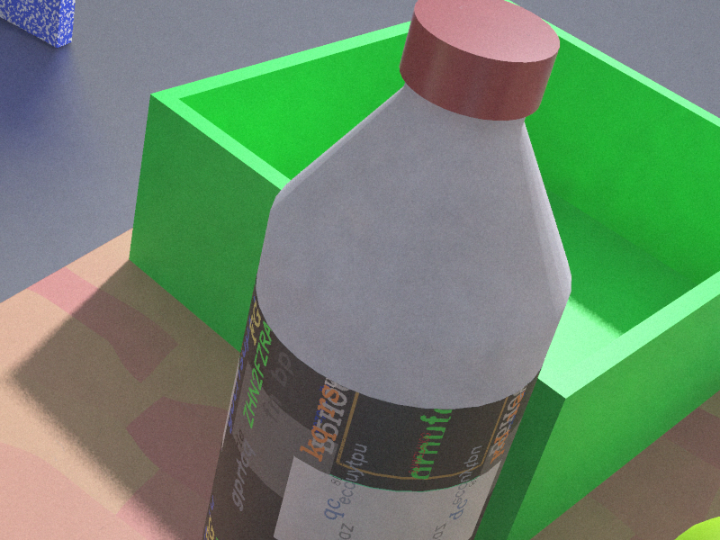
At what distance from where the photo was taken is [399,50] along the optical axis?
0.502 m

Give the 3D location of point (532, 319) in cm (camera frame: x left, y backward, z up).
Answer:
(-3.6, -26.3, -1.0)

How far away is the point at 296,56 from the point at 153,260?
0.301ft

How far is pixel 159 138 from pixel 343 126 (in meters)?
0.101

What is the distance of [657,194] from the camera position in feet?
1.708

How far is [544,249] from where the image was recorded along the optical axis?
0.266m

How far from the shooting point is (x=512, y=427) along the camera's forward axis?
0.944 ft

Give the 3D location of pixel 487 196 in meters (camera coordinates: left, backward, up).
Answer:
(-0.026, -0.253, 0.015)

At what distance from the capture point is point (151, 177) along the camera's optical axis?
433 millimetres

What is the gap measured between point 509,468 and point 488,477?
0.068m

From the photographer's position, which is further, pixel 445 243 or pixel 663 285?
pixel 663 285

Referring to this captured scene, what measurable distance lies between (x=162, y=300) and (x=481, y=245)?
213 millimetres

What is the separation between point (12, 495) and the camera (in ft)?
1.180

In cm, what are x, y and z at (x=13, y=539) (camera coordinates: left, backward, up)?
(9.6, -34.7, -7.5)

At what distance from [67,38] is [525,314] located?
2380 mm

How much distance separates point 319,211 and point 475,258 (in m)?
0.035

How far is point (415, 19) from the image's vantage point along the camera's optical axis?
24.7 cm

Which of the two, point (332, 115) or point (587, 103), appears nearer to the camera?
point (332, 115)

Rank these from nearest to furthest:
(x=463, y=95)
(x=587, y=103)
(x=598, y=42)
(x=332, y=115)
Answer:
(x=463, y=95), (x=332, y=115), (x=587, y=103), (x=598, y=42)

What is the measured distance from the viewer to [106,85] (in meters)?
2.429

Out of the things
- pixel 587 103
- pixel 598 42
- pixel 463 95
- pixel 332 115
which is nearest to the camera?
pixel 463 95

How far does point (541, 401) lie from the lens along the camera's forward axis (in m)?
0.343

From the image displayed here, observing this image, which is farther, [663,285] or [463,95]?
[663,285]
